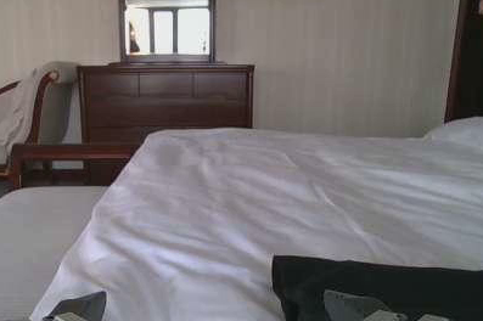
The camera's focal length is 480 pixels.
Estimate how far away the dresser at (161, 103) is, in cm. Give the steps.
Physical size ≈ 114.2 cm
Edges: (80, 103), (252, 103)
Apparent size = 252 - 80 = 172 px
Distance = focal length * physical size / apparent size = 480 * 114.2 / 172 = 318.7 cm
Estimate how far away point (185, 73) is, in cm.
316.2
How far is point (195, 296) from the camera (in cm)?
50.5
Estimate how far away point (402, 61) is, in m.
3.610
